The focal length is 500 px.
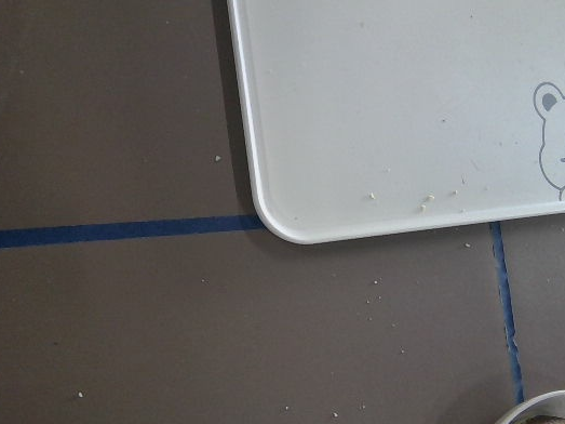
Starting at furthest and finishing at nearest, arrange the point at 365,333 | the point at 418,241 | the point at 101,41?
the point at 418,241
the point at 365,333
the point at 101,41

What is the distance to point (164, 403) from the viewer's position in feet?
0.936

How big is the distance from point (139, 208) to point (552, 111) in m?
0.343

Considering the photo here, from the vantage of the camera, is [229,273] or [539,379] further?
[539,379]

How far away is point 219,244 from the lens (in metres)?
0.310

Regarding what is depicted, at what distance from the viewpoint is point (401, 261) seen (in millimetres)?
353

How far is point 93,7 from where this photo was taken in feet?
1.004

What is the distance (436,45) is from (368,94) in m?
0.076

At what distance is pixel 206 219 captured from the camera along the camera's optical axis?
1.016 ft

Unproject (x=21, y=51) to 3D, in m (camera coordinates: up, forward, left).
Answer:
(0.092, 0.288, 0.149)

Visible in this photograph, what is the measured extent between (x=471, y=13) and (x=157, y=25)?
0.249m

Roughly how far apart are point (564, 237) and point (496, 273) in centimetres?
7.8

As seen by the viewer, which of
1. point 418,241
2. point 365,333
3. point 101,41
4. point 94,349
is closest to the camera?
point 94,349

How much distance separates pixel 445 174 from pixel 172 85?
20.5cm

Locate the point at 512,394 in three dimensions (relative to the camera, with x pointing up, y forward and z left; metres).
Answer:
(-0.135, 0.368, -0.170)

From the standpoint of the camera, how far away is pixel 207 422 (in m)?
0.292

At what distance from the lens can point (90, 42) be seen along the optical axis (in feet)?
0.991

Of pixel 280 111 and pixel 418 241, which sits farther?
pixel 418 241

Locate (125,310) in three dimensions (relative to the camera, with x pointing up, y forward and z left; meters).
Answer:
(-0.057, 0.286, 0.090)

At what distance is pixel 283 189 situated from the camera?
32.9 cm

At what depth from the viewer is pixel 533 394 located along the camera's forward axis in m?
0.375

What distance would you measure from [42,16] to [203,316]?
199 millimetres
